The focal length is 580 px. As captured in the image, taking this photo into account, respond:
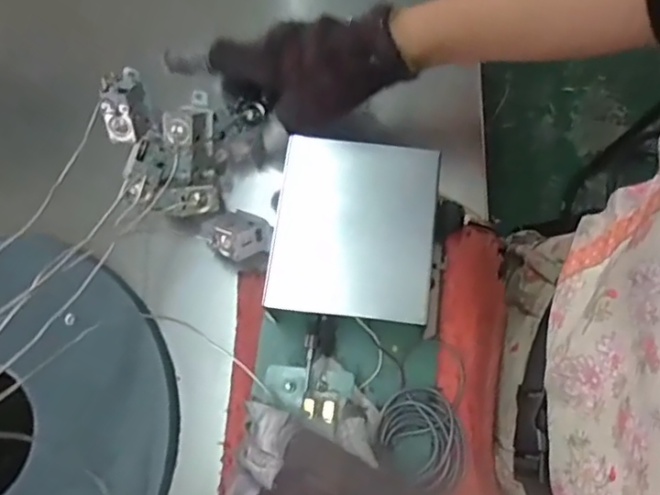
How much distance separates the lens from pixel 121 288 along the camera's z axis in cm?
48.2

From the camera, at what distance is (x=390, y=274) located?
37.6 centimetres

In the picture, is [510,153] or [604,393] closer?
[604,393]

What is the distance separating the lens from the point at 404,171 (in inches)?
15.29

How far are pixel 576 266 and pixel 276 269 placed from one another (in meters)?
0.190

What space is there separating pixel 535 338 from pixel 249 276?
222 millimetres

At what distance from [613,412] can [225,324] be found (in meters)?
0.342

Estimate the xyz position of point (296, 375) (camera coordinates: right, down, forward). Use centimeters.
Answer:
(-2.3, 9.0, 41.4)

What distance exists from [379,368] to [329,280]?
10.6 centimetres

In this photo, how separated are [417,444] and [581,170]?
119.3cm

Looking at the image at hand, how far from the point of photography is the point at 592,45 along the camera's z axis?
407mm

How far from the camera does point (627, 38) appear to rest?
0.394m

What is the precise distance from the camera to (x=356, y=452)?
14.36 inches

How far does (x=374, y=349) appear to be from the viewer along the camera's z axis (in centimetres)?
45.3

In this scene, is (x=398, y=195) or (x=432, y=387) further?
(x=432, y=387)

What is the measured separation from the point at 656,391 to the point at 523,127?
127.2cm

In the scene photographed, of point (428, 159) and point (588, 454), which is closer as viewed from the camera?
point (588, 454)

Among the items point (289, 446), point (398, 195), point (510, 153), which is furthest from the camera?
point (510, 153)

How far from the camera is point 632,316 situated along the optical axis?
26.2 centimetres

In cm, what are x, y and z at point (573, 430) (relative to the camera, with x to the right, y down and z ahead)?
(13.2, 9.9, 31.3)

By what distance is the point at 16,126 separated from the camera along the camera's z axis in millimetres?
543

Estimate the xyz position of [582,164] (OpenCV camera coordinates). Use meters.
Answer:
(0.631, -0.207, 1.424)

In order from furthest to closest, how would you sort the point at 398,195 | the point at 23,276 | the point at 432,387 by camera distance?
the point at 23,276
the point at 432,387
the point at 398,195
